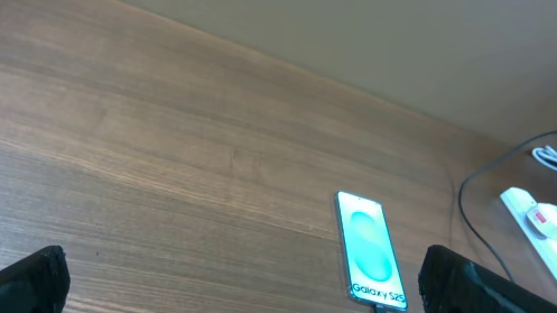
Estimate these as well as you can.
**Question:** longest dimension the phone
**Answer:** 13.9 cm

